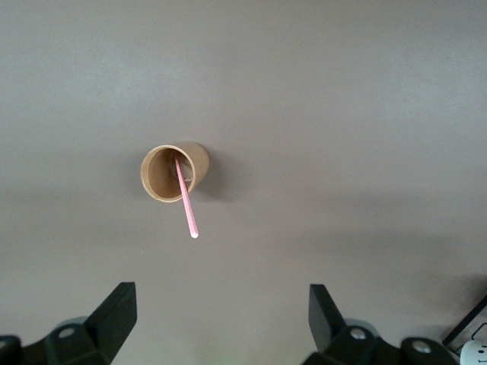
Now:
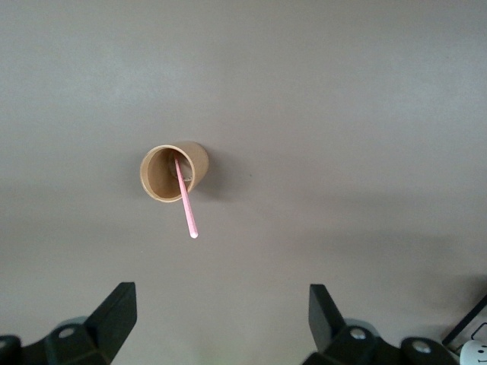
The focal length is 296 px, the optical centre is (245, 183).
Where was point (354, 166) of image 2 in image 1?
[355, 167]
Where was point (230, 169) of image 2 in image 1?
[230, 170]
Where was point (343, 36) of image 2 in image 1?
[343, 37]
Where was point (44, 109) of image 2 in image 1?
[44, 109]
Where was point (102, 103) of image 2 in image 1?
[102, 103]
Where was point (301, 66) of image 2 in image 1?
[302, 66]
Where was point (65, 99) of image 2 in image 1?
[65, 99]
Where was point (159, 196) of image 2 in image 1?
[160, 196]
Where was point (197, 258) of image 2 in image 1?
[197, 259]
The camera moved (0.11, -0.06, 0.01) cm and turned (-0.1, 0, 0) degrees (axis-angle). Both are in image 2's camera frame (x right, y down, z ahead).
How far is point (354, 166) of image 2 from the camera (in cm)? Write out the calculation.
Match in image 1: (355, 167)
Lens distortion: small
With the camera's turn undone = (355, 167) rotated by (0.1, 0, 0) degrees = (355, 166)
Shift in x = 355 − 354 = 1 px, too small to triangulate
Depth ≈ 52.8 cm
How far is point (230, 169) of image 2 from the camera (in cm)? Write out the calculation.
Match in image 1: (230, 170)
Lens distortion: small
With the camera's turn undone = (230, 170) rotated by (0.1, 0, 0) degrees = (230, 169)
Shift in x = 230 − 230 = 0 px, too small to triangulate
Depth ≈ 53.8 cm
